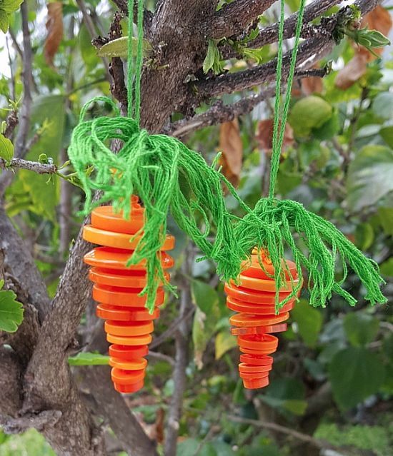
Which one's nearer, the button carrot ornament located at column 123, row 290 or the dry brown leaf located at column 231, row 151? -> The button carrot ornament.
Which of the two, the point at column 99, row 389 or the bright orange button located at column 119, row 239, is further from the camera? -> The point at column 99, row 389.
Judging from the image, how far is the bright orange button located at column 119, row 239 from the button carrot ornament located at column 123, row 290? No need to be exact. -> 2 cm.
